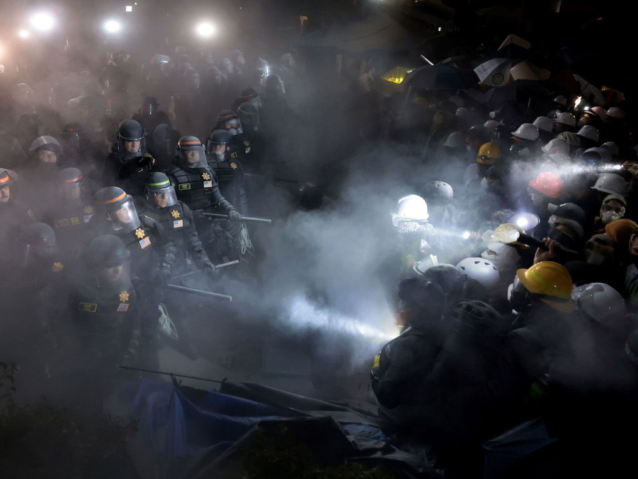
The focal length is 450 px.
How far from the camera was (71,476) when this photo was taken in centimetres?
317

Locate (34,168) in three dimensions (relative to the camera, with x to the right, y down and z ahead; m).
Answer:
(-4.62, -1.15, 7.23)

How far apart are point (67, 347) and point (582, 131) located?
1046 centimetres

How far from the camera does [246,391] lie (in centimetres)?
422

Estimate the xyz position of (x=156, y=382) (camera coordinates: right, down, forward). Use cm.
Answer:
(-155, 137, 429)

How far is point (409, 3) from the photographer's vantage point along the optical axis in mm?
16662

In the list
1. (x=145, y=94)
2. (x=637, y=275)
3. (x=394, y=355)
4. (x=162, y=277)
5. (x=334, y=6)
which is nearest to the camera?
(x=394, y=355)

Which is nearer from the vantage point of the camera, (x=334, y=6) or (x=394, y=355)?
(x=394, y=355)

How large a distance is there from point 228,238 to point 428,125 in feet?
22.8

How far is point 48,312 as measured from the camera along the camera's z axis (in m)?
4.81

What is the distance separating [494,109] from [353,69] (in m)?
6.98

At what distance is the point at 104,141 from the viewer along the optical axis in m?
10.1

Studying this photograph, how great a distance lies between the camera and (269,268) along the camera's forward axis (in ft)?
28.7

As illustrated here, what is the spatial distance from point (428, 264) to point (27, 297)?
4.88 meters

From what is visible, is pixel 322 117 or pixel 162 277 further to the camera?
pixel 322 117

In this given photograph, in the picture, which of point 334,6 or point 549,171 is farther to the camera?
point 334,6

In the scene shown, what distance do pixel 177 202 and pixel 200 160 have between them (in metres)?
1.48

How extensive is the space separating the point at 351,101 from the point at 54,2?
9874 millimetres

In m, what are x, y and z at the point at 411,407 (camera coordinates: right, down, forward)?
(0.84, 1.51, 4.13)

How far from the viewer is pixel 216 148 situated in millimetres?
9140

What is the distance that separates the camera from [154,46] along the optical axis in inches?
804

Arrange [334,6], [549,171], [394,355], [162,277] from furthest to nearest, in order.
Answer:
[334,6] → [549,171] → [162,277] → [394,355]

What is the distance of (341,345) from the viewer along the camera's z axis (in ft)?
21.9
